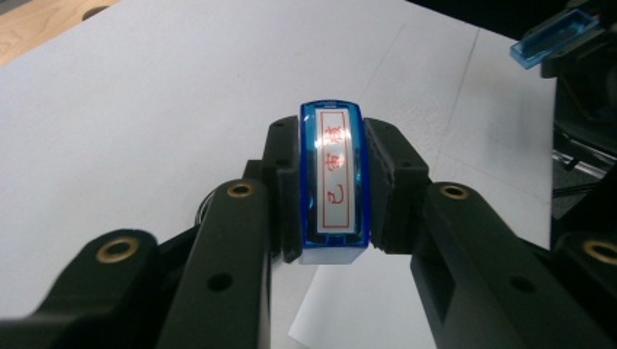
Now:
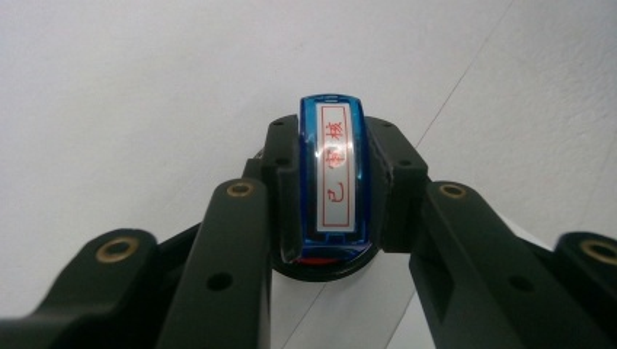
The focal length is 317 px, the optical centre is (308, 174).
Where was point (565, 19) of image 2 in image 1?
[401, 95]
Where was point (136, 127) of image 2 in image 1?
[123, 193]
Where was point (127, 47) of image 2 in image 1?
[114, 143]
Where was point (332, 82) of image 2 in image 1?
[253, 150]
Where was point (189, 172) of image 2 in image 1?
[162, 217]
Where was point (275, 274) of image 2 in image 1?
hidden
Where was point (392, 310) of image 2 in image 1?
[302, 285]
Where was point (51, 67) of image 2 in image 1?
[62, 162]
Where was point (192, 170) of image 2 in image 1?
[164, 215]
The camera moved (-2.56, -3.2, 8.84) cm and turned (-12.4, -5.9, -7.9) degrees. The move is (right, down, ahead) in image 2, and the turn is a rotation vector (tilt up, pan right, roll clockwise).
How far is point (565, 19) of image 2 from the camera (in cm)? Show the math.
Same point in image 1: (401, 95)
Lens distortion: small
Without the rotation = (401, 95) rotated by (12.4, 5.9, 7.9) degrees = (463, 30)
Shift in x = 463 - 565 = -102 px
Pixels from centre = 463 - 308 = 155 px
Depth = (focal length * move right - pixels from centre * move ahead) / shift = (317 * (-2.56) - 155 * 8.84) / (-102) = (-811.52 - 1370.2) / (-102) = -2181.72 / (-102) = 21.4 cm
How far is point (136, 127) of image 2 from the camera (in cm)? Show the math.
Same point in image 1: (123, 193)
Lens distortion: small
Without the rotation = (123, 193) rotated by (12.4, 5.9, 7.9) degrees = (165, 102)
Shift in x = 165 - 136 = 29 px
Pixels from centre = 165 - 308 = -143 px
Depth = (focal length * move right - pixels from centre * move ahead) / shift = (317 * (-2.56) - (-143) * 8.84) / 29 = (-811.52 - (-1264.12)) / 29 = 452.6 / 29 = 15.6 cm
